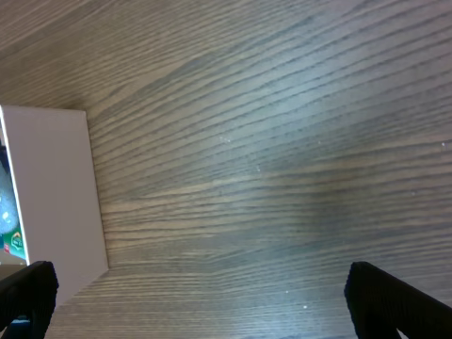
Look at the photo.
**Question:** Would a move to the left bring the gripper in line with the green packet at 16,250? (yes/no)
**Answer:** yes

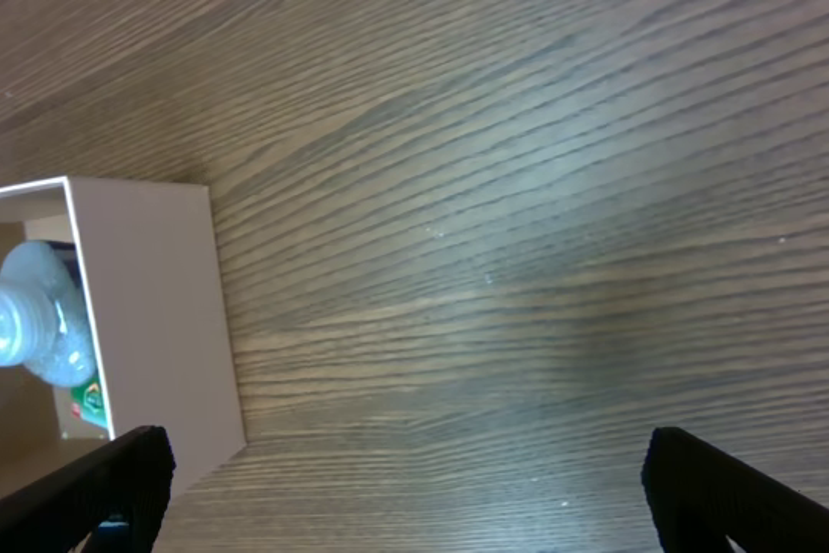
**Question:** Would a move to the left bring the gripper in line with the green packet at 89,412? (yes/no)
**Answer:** yes

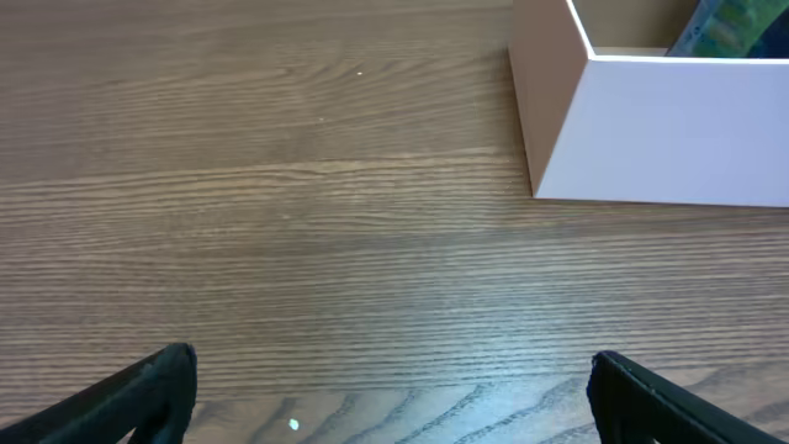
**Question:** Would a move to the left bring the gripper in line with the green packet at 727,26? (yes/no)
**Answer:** no

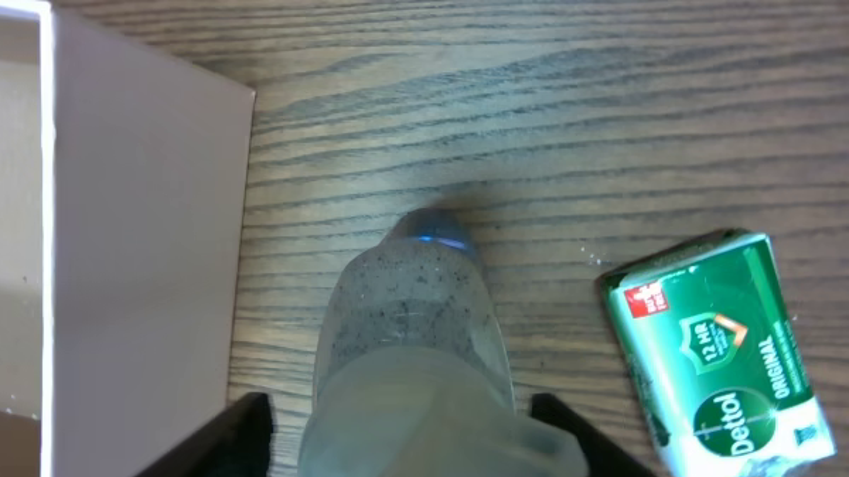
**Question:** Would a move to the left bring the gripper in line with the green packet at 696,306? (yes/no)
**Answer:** no

